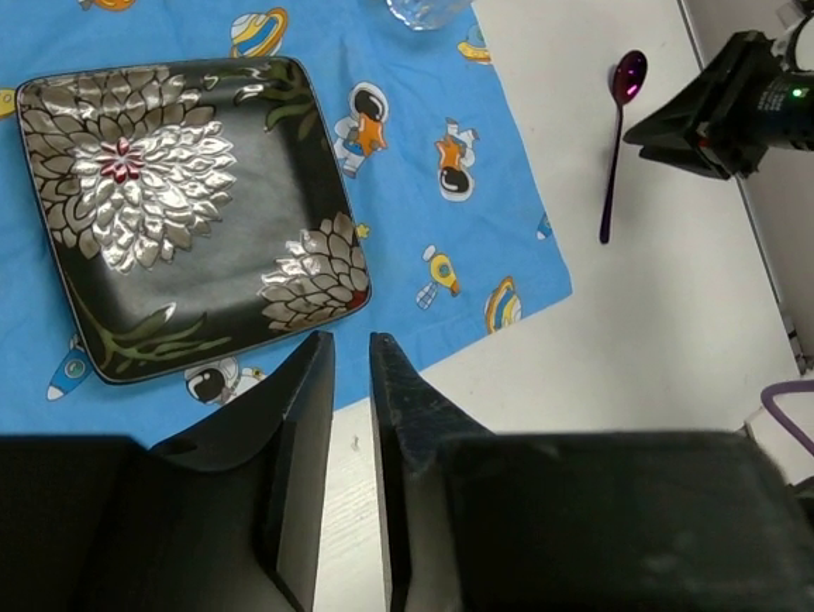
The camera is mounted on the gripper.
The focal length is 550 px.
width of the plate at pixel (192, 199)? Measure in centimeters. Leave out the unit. 19.1
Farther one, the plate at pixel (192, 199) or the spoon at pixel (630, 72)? spoon
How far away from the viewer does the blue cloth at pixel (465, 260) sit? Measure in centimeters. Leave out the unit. 46.3
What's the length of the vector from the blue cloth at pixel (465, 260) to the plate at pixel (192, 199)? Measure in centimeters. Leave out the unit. 22.4
